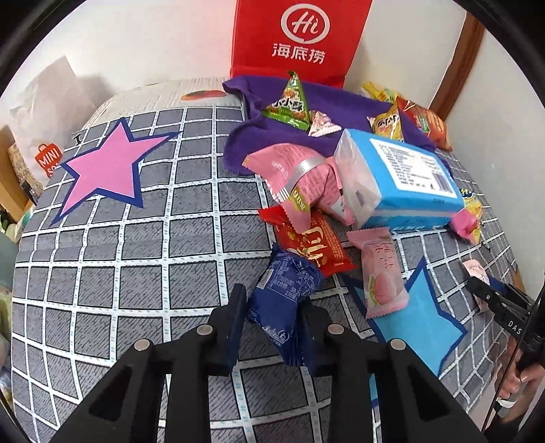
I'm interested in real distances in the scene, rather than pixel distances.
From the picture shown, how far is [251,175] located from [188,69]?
363 mm

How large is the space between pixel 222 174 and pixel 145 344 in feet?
0.535

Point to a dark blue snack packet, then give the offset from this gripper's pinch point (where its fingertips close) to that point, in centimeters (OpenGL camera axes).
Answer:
(284,300), offset (0.8, 0.6, 3.8)

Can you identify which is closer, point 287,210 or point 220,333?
point 220,333

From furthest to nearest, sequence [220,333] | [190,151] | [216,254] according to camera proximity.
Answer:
[190,151] > [216,254] > [220,333]

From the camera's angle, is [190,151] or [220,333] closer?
[220,333]

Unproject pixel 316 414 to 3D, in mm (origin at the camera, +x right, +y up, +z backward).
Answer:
(31, -113, -95)

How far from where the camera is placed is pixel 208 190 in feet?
0.588

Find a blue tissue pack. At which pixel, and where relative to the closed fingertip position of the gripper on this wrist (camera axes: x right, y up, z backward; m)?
(402, 177), offset (0.115, 0.085, -0.017)

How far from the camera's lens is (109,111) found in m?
0.249

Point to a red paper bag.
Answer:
(300,37)

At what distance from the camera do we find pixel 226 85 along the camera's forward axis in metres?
0.258

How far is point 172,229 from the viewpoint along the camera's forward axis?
15.4 centimetres

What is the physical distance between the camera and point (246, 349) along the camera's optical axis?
0.117m

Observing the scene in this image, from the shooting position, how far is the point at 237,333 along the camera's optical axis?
81 mm

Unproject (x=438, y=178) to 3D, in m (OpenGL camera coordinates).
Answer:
(0.183, 0.062, -0.164)

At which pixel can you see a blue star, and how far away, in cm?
(416, 317), 14.1 cm

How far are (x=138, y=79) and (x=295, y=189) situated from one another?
1.542ft

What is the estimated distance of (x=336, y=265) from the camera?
141 millimetres

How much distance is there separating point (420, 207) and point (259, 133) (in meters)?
0.165

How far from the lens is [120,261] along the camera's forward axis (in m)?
0.133

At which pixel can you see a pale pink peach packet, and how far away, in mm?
(382, 273), 144 mm

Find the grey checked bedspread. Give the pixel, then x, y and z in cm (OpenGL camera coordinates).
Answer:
[136, 256], at (-10.2, -1.5, -13.9)
